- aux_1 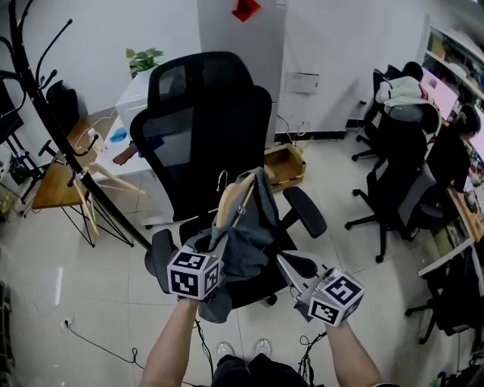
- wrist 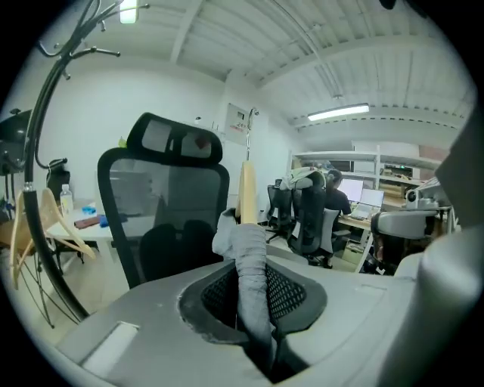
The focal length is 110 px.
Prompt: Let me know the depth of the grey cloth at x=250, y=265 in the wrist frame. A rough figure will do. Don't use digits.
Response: Seventy-seven millimetres.

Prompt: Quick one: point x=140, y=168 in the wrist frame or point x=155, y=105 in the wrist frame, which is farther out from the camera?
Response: Point x=155, y=105 in the wrist frame.

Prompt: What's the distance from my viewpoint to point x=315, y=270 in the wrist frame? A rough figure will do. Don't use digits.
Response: Sixty-three millimetres.

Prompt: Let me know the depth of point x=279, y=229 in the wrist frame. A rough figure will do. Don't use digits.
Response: Two thousand three millimetres.

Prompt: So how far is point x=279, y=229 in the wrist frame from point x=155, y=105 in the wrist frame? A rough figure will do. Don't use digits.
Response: Two thousand seven hundred twelve millimetres.

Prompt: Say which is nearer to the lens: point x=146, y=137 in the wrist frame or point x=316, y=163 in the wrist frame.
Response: Point x=146, y=137 in the wrist frame.

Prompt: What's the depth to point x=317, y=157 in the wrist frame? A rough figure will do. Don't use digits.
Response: Two thousand three hundred fifteen millimetres.

